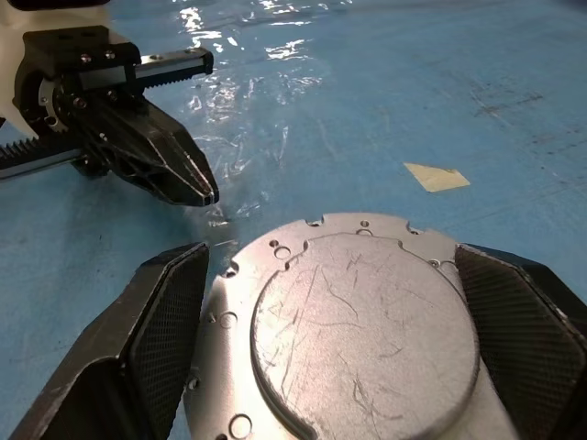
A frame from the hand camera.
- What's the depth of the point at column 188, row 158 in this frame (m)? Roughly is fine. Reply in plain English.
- Somewhere near 0.14 metres.
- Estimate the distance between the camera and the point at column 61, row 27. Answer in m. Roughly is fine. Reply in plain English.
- Maybe 0.16 metres.
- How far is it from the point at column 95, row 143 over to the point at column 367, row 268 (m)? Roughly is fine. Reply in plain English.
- Somewhere around 0.12 metres.
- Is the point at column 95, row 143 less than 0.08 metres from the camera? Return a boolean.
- false
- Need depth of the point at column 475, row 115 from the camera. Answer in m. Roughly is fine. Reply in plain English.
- 0.24 metres from the camera.
